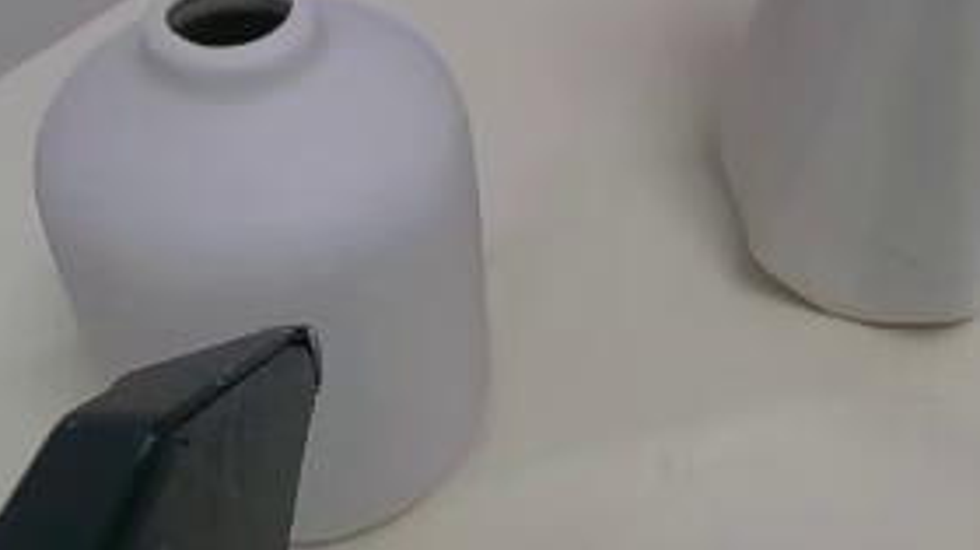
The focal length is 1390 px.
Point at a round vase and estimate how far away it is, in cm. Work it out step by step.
Pixel: (267, 246)
Edges: (70, 301), (482, 219)
Span in the image = sqrt((482 - 70)**2 + (301 - 219)**2) = 420 px
Actual span ~ 6.6 cm
Depth = focal length * actual span / span in the image = 1390 * 6.6 / 420 = 21.8 cm
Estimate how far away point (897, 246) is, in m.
0.27
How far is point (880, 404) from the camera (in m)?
0.28
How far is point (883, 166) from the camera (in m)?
0.26
